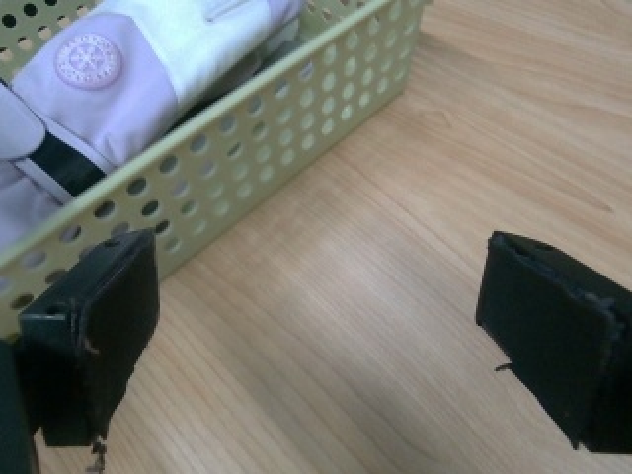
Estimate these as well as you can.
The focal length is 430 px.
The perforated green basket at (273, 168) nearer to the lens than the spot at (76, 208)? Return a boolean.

false

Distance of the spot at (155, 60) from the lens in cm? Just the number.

19.8

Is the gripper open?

Yes, its two black fingers are spread apart.

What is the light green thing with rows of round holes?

A plastic basket

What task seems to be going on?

The gripper seems to be placing or picking up a fabric item at a basket.

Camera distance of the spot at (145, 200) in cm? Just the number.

16.6

